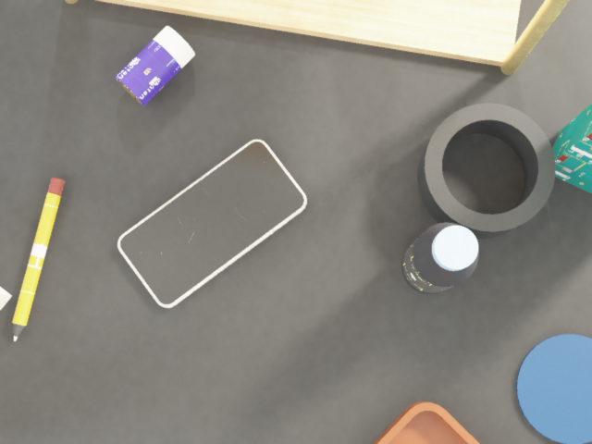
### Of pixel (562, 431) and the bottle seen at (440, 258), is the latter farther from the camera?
No.

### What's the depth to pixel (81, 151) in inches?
Depth: 32.0 inches.

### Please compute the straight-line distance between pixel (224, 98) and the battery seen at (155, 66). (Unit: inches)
I'd say 2.6 inches.

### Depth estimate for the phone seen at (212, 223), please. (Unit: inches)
Its depth is about 31.4 inches.

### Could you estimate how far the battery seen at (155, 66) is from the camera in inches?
It's roughly 31.1 inches from the lens.

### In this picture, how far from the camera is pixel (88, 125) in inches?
About 32.2 inches.

